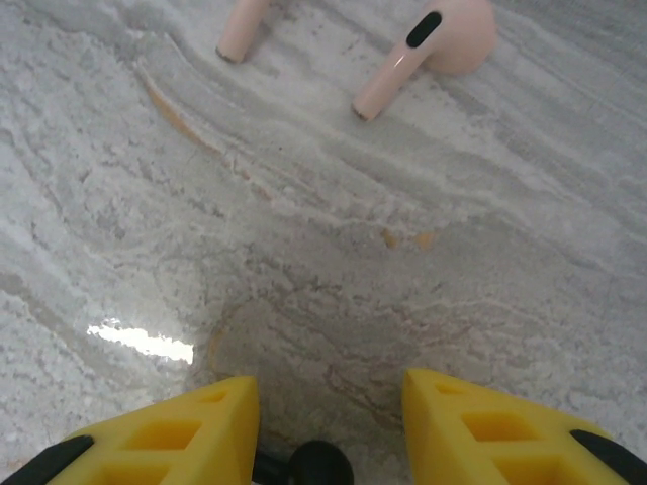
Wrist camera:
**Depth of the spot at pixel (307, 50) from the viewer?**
Seen from the camera, the spot at pixel (307, 50) lies at a depth of 87 mm.

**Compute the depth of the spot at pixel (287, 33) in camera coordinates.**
In this image, the depth of the spot at pixel (287, 33) is roughly 87 mm.

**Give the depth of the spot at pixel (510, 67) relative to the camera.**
As far as I can tell, the spot at pixel (510, 67) is 87 mm from the camera.

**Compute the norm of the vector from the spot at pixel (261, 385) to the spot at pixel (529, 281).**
The real-world distance between the spot at pixel (261, 385) and the spot at pixel (529, 281) is approximately 68 mm.

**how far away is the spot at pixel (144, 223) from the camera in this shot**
In this image, the depth of the spot at pixel (144, 223) is roughly 92 mm.

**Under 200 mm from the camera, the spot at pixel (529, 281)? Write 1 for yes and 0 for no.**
1

